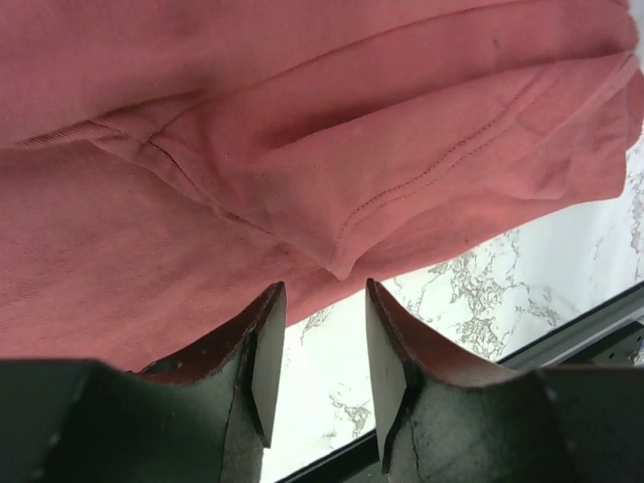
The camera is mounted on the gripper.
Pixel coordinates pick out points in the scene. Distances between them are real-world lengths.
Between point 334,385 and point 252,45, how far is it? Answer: 18.3 cm
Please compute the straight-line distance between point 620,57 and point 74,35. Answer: 21.6 cm
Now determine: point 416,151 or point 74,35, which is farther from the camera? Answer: Point 416,151
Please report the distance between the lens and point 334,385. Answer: 23.0 cm
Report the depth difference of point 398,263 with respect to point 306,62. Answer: 7.1 cm
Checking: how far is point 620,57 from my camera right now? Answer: 17.6 cm
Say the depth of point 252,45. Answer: 12.4 cm
